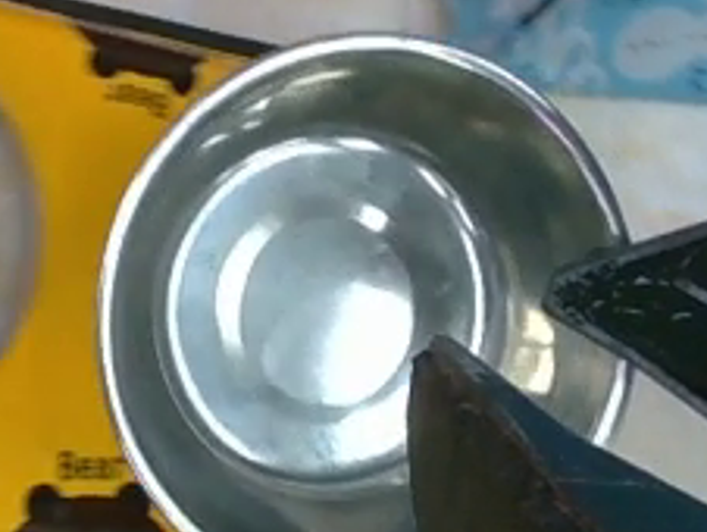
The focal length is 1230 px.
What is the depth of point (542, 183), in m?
0.313
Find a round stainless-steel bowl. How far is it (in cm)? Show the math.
Pixel: (370, 195)
Endpoints: (149, 491), (567, 127)
Size in pixels = sqrt((567 - 149)**2 + (491 - 127)**2) = 554 px
Physical size ~ 13.7 cm
Depth = focal length * physical size / size in pixels = 1230 * 13.7 / 554 = 30.4 cm
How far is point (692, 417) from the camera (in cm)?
46.7
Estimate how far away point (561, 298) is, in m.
0.311
